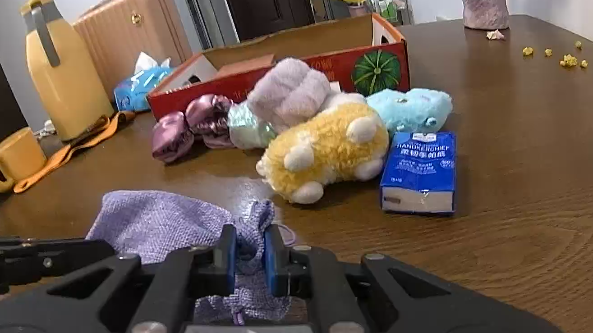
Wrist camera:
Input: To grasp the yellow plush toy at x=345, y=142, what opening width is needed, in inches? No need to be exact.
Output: Somewhere near 2 in.
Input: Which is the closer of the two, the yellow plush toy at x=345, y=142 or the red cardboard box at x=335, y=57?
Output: Pretty sure it's the yellow plush toy.
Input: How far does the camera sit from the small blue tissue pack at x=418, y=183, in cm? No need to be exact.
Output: 20 cm.
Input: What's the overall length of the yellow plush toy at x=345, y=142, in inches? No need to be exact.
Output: That's around 4 in.
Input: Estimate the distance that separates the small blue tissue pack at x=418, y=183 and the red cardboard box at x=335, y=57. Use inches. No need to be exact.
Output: Straight line: 8 in.
